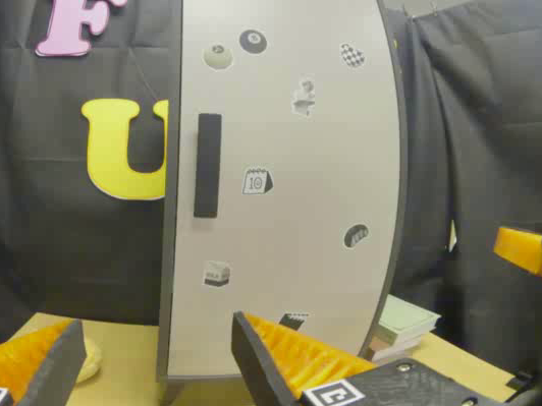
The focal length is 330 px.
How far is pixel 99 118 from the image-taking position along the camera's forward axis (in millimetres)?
726

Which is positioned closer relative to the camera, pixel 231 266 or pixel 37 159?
pixel 231 266

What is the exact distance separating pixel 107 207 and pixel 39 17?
26.88 inches

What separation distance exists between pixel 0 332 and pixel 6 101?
0.841m

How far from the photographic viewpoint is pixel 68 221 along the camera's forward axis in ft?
2.429

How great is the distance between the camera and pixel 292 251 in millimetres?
470

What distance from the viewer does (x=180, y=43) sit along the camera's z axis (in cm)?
39.2

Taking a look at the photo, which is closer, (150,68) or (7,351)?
(7,351)

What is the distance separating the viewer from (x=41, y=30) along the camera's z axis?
622 millimetres

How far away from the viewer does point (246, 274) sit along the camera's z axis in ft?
1.478

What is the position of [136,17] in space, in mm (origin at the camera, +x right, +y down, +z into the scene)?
(-345, -597, 722)

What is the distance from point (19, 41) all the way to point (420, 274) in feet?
4.935

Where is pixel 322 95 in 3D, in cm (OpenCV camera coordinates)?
(8.5, -17.4, 45.9)

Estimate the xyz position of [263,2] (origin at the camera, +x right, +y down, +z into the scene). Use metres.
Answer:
(0.014, -0.346, 0.421)

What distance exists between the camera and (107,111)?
2.401 feet

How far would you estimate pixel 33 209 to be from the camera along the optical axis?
69.4 centimetres

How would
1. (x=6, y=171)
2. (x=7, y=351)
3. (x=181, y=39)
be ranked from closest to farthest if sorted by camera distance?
1. (x=7, y=351)
2. (x=181, y=39)
3. (x=6, y=171)

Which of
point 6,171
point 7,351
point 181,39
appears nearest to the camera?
point 7,351

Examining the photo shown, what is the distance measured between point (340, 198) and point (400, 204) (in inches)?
4.39

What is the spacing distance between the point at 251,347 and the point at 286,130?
0.372 metres

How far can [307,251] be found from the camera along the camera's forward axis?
1.561ft

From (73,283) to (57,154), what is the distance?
425 mm

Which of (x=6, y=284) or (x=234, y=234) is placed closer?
(x=234, y=234)
